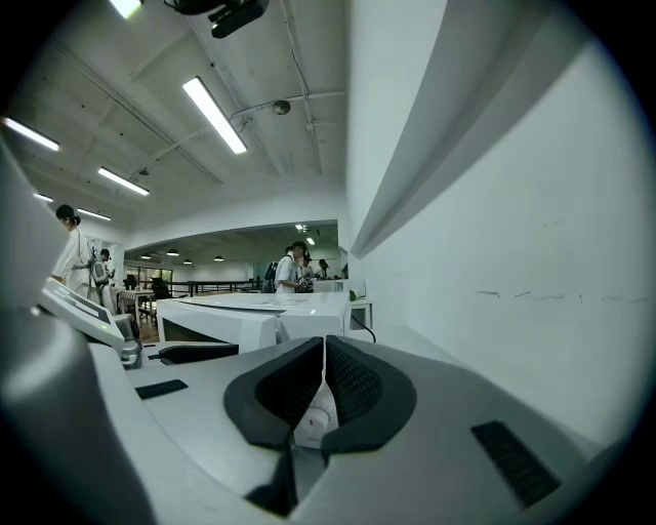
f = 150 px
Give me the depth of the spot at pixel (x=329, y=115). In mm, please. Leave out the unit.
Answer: 1545
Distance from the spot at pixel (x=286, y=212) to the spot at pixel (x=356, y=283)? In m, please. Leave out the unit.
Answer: 1.833
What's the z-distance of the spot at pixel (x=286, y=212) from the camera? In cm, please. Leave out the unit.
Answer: 281.0
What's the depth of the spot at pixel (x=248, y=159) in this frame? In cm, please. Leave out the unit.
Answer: 247.7
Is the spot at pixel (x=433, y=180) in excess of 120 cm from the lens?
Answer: No.
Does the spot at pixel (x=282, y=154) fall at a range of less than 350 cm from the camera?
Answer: Yes.
